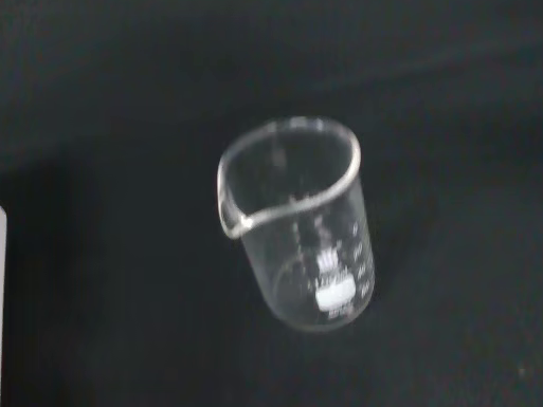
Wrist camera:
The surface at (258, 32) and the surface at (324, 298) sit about 259 millimeters from each other.
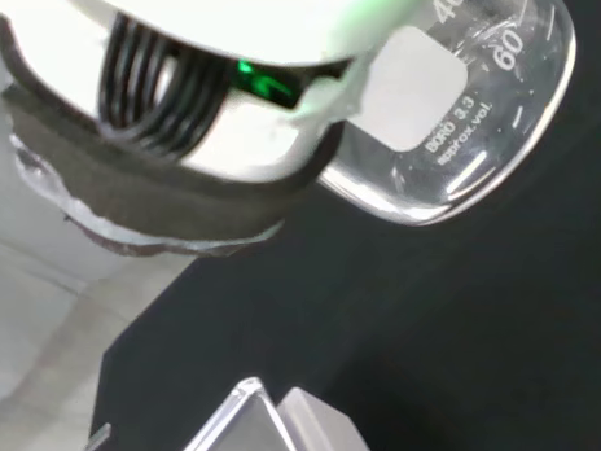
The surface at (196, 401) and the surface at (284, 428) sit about 284 millimeters from each other.
